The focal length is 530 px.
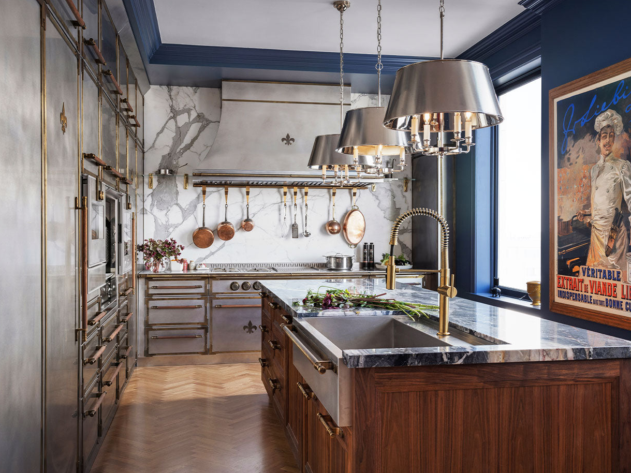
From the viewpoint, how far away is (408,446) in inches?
61.2

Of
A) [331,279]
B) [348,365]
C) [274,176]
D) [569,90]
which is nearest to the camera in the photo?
[348,365]

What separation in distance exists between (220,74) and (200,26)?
0.81 metres

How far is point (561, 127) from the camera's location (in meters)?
3.37

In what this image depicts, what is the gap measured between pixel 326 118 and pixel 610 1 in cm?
270

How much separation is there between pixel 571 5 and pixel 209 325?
3764mm

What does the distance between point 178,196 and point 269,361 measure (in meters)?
2.48

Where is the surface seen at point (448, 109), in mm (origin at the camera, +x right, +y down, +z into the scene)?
(399, -383, 1604)

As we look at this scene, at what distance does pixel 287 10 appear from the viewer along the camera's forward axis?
12.7 feet

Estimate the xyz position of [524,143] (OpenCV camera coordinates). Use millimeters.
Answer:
(1686, -755, 4294)

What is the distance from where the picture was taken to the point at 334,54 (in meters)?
4.81

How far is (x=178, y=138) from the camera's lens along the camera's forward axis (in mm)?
5433

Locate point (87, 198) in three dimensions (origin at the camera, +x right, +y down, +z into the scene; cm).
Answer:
(-105, -18, 248)

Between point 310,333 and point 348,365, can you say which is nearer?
point 348,365

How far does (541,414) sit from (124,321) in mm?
2883

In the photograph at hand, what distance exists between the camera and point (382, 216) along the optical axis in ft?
19.3

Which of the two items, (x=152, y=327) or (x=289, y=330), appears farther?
(x=152, y=327)

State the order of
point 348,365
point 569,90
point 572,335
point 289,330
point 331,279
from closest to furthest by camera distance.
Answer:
point 348,365 → point 572,335 → point 289,330 → point 569,90 → point 331,279

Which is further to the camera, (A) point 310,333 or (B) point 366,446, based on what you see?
(A) point 310,333

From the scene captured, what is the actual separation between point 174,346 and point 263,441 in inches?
79.4

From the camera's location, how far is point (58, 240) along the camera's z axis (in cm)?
207

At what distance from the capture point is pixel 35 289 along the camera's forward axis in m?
1.79

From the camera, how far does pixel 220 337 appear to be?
492 cm
